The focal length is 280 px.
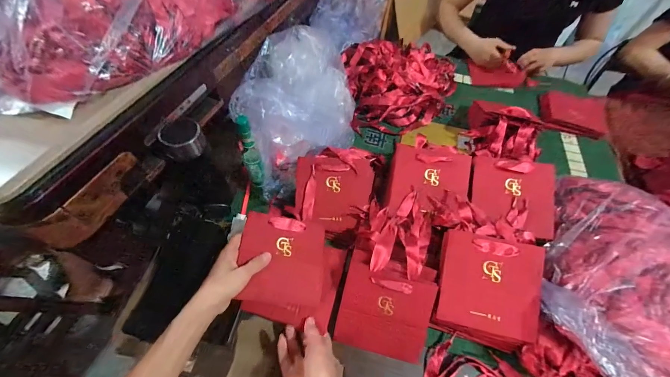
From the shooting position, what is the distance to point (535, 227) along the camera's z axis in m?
0.490

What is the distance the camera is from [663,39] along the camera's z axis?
868mm

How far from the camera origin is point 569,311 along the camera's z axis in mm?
384

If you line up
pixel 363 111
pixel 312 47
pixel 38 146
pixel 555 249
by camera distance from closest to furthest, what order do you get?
pixel 38 146 < pixel 555 249 < pixel 312 47 < pixel 363 111

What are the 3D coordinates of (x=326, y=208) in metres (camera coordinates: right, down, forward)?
(-0.016, 0.037, 0.539)

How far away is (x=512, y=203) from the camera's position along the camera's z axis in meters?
0.514

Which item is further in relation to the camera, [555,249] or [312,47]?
[312,47]

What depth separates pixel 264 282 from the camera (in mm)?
452

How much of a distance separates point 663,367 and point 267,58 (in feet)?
2.491

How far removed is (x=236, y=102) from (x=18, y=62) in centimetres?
25.9

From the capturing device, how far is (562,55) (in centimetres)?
83.6

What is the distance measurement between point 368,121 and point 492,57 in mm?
468

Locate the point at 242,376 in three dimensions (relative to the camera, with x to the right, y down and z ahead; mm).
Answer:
(-144, 292, 441)

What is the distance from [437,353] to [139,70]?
1.977ft

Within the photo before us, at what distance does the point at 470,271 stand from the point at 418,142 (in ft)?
0.826

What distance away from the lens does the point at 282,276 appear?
1.522 feet

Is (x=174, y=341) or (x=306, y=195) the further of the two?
(x=306, y=195)

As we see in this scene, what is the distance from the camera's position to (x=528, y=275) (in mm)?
426

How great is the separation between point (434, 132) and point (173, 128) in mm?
609

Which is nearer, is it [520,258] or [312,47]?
[520,258]

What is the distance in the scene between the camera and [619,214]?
46.3 cm

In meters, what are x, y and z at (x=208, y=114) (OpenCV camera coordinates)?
(-0.236, -0.137, 0.527)

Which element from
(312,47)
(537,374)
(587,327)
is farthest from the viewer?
(312,47)
